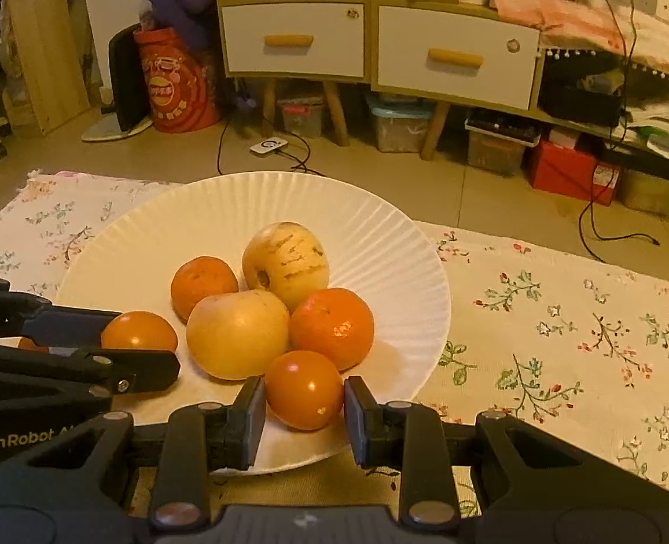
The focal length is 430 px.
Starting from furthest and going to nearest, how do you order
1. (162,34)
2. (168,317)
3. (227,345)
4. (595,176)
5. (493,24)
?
(162,34) → (595,176) → (493,24) → (168,317) → (227,345)

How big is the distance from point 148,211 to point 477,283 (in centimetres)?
21.9

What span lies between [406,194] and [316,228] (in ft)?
2.326

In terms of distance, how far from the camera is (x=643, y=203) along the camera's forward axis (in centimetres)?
90.5

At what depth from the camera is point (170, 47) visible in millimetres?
1049

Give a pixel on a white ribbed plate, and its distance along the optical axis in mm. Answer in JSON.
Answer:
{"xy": [377, 236], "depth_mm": 254}

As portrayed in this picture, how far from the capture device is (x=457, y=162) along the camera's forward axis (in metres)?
1.060

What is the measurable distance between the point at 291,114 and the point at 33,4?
3.766 feet

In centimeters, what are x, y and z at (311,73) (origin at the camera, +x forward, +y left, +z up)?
(97.3, 4.9, 48.4)

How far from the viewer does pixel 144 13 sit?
1.041 meters

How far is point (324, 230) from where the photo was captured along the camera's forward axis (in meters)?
0.270

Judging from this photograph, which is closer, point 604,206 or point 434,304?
point 434,304

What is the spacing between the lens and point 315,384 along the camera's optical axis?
0.478 feet

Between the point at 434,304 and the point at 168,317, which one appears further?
the point at 168,317

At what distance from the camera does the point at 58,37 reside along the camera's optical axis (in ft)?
4.125

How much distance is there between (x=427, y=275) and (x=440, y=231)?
94 mm

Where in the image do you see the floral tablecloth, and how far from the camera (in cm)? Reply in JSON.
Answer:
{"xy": [597, 335], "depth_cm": 23.3}

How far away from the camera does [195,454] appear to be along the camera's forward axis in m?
0.073

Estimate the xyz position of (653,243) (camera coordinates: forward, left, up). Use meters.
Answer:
(0.825, -0.770, 0.075)
